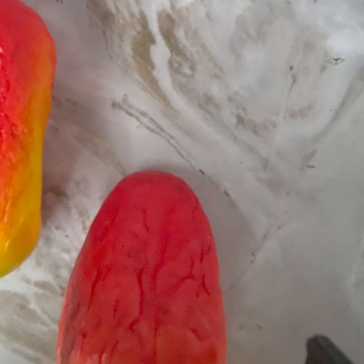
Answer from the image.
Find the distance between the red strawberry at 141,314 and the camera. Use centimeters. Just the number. 11.2
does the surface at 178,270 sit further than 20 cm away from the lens no
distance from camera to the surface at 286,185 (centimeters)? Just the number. 15.5
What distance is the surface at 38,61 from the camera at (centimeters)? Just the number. 10.2
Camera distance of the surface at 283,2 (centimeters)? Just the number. 13.9
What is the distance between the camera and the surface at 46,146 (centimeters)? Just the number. 13.6
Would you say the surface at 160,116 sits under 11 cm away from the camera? no
